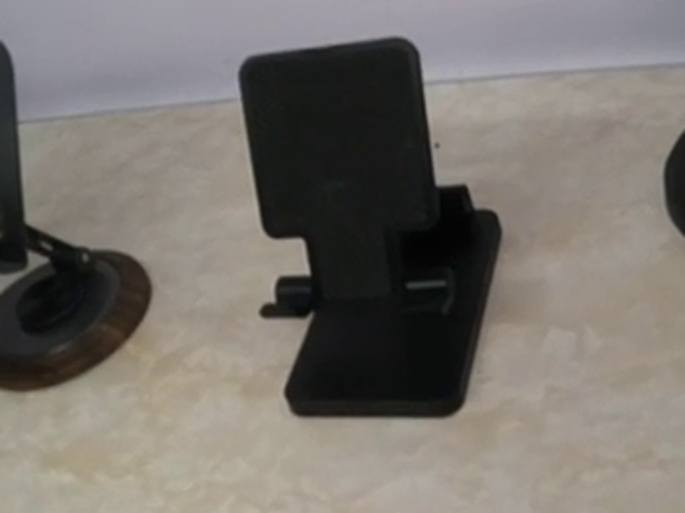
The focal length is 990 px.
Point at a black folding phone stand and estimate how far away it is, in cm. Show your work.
Location: (391, 297)
Edge pixels: (359, 44), (395, 417)
Span in the image = √((395 − 359)² + (417 − 44)²) = 375 px
Actual span ≈ 13.5 cm
Depth = focal length × actual span ÷ span in the image = 990 × 13.5 ÷ 375 = 35.6 cm
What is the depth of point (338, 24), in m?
0.58
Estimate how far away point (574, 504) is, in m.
0.32
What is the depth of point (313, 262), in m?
0.36
